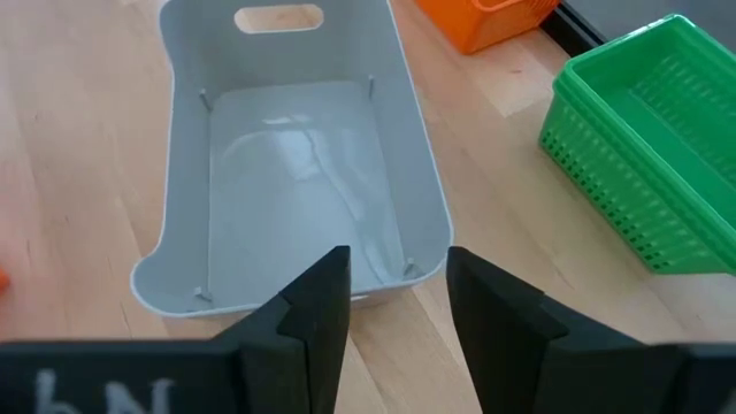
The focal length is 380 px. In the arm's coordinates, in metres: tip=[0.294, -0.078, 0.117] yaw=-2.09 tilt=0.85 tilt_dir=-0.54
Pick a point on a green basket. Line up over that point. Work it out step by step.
Green basket: pixel (637, 138)
Going straight down, the gripper lands at: (379, 340)
Offset right in the image ≈ 0.138 m
Offset up in the image ≈ 0.096 m
Image right, in the arm's axes = (cos(yaw), sin(yaw)) = (cos(-2.09), sin(-2.09)) = (-0.496, -0.868)
Image up, in the arm's axes = (-sin(yaw), cos(yaw)) = (0.868, -0.496)
Move = offset right · image right + offset up · image up = 0.138 · (-0.496, -0.868) + 0.096 · (0.868, -0.496) = (0.015, -0.167) m
Goal = tip + move = (0.294, -0.078) + (0.015, -0.167) = (0.309, -0.245) m
Length of the move = √(0.015² + (-0.167)²) = 0.168 m
Already lined up (within 0.02 m)? 0.168 ≥ 0.02, so no
